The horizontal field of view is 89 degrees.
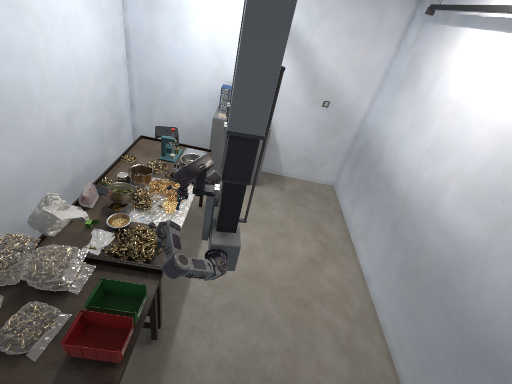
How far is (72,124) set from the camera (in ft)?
8.291

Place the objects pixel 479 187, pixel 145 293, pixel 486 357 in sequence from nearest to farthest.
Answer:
pixel 145 293
pixel 486 357
pixel 479 187

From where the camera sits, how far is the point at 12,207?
2.023 meters

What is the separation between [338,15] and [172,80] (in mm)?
2156

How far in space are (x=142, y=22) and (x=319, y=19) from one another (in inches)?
81.24

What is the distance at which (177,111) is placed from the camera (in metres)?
3.672

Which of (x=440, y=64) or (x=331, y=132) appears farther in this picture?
(x=331, y=132)

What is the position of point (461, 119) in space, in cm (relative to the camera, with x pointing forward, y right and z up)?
(197.6, 156.3, 55.2)

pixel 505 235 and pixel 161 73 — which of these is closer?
pixel 505 235

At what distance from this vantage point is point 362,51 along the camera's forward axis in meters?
3.127

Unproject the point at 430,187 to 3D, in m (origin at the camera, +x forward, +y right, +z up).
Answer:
(2.155, 1.447, 0.037)

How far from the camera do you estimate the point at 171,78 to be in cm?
341.5

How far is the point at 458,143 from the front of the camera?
196.0 cm

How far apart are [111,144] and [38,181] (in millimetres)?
1228

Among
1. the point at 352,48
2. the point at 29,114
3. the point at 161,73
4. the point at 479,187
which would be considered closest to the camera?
the point at 479,187

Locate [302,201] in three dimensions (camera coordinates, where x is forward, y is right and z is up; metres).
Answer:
(3.758, 0.673, -0.137)

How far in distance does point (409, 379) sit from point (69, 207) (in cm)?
274.4

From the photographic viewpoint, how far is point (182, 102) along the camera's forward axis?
3.594 metres

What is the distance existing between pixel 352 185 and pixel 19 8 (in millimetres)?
3657

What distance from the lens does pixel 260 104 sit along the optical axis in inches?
37.72

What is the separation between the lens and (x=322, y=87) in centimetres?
339.0

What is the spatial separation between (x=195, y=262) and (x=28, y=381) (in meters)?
0.807

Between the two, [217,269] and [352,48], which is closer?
[217,269]
